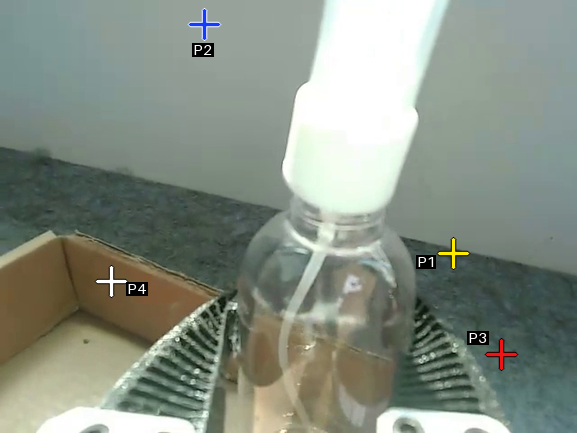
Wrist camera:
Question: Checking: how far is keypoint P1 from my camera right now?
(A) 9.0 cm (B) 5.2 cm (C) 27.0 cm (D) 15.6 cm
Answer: (C) 27.0 cm

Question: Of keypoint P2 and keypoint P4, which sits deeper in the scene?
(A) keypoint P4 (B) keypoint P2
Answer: (B) keypoint P2

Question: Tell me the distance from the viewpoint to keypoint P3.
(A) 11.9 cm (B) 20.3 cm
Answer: (B) 20.3 cm

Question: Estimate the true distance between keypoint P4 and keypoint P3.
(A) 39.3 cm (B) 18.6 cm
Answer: (B) 18.6 cm

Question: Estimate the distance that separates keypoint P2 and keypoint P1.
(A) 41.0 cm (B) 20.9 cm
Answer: (B) 20.9 cm

